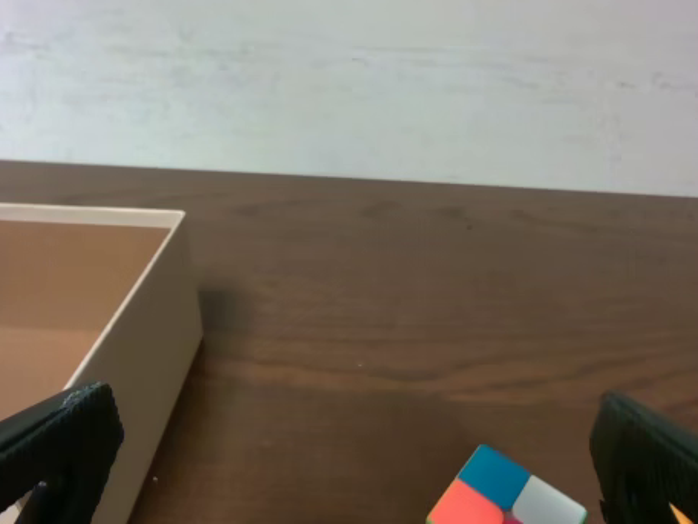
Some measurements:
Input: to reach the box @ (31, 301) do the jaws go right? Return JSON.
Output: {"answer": false}
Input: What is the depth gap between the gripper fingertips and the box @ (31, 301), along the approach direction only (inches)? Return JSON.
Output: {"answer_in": 8.7}
